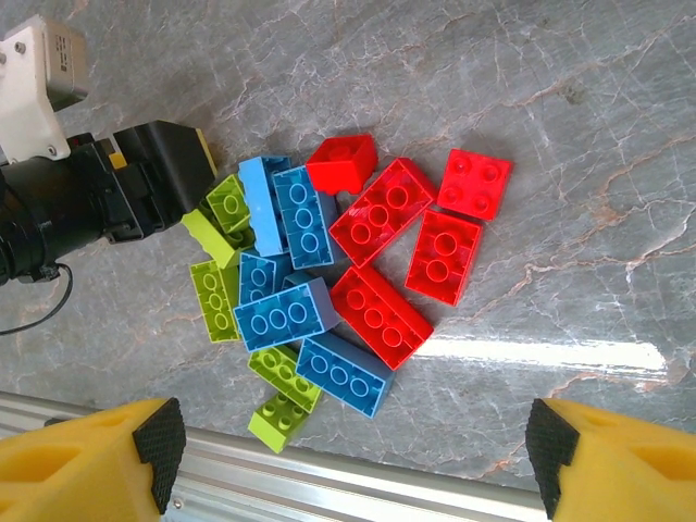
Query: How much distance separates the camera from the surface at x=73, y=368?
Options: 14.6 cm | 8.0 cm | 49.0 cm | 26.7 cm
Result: 49.0 cm
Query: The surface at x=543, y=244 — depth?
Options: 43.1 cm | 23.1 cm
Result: 23.1 cm
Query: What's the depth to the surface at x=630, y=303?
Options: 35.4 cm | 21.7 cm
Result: 21.7 cm
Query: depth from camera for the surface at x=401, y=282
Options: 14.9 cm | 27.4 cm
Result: 27.4 cm
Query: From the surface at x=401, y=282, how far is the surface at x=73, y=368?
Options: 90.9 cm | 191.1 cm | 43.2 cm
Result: 43.2 cm
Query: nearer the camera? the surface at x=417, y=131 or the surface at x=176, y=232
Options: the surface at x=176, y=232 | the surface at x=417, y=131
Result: the surface at x=417, y=131
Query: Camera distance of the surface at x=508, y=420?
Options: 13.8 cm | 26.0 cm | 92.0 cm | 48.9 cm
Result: 26.0 cm
